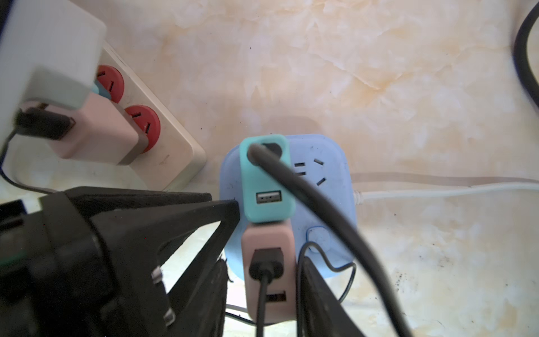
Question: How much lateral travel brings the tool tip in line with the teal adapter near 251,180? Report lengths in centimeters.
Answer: 0.7 centimetres to the left

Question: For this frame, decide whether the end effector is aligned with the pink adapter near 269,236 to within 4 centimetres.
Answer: Yes

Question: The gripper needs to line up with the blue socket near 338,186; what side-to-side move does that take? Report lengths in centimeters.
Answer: 5.5 centimetres to the right

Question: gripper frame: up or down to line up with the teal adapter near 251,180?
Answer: Up

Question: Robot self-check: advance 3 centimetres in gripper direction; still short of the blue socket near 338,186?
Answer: Yes

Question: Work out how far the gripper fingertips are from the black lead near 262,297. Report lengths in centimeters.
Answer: About 2.1 centimetres

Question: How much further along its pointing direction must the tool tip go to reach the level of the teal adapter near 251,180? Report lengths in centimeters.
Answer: About 1.7 centimetres

